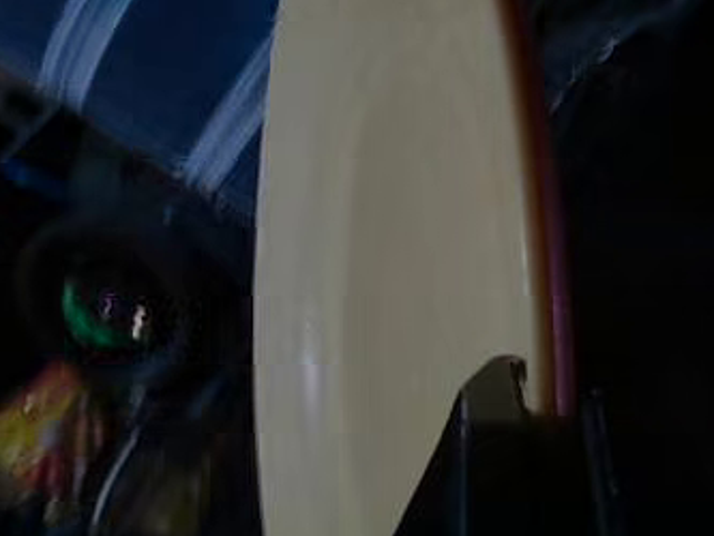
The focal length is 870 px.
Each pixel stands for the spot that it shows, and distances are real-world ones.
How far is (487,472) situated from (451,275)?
0.276 feet

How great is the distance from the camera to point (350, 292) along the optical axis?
22.8 centimetres

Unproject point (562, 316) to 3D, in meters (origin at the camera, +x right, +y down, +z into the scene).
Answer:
(0.022, 0.005, 0.091)

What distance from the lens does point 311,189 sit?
0.813 feet

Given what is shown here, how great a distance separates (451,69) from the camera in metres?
0.157

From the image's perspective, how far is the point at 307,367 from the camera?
0.819 ft

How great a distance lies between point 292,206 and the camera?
258 mm

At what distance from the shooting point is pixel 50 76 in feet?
1.911

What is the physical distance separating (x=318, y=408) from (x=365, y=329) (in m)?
0.037

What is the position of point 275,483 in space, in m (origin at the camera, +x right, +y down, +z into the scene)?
(-0.023, 0.061, 0.255)

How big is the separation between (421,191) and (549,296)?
90mm

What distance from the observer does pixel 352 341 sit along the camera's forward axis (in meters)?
0.225

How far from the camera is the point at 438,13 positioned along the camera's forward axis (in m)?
0.161

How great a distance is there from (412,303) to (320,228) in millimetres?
66

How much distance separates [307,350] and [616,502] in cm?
17.9

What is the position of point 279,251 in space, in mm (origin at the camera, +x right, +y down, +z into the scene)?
(-22, -5, 266)

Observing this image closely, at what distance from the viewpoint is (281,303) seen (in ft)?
0.861
